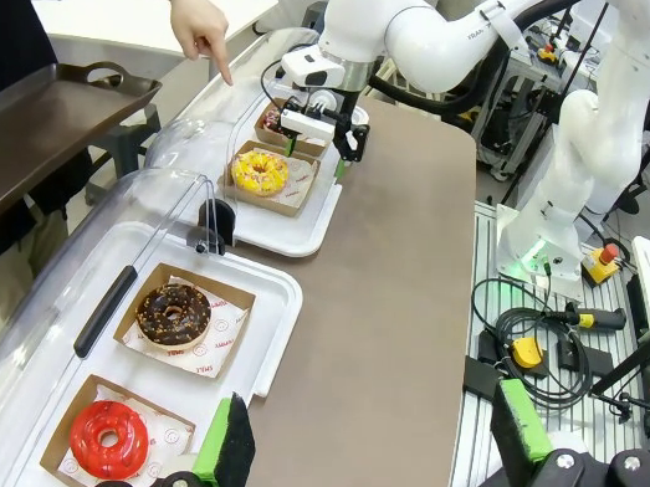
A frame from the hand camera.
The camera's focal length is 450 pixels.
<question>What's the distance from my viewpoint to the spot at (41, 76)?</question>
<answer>22.2 inches</answer>
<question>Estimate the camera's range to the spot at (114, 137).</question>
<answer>60.8 inches</answer>
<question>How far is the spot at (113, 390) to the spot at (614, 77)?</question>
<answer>34.3 inches</answer>
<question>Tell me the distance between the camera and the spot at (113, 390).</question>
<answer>18.2 inches</answer>
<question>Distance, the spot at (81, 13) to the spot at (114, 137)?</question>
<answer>19.5 inches</answer>
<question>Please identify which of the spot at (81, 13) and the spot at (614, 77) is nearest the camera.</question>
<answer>The spot at (614, 77)</answer>
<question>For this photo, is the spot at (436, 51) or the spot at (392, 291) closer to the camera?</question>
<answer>The spot at (436, 51)</answer>
